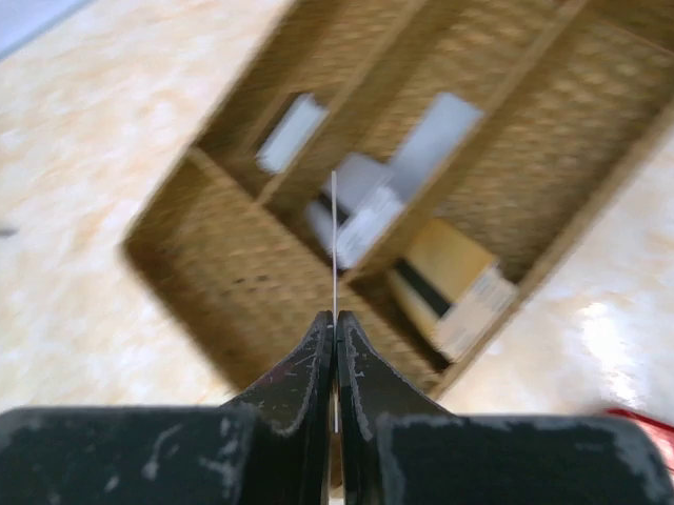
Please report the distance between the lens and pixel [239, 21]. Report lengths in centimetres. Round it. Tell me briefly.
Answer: Measured from the camera, pixel [239, 21] is 42 cm away.
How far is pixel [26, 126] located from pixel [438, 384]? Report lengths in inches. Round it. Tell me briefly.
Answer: Measured point to point, pixel [26, 126] and pixel [438, 384] are 21 in apart.
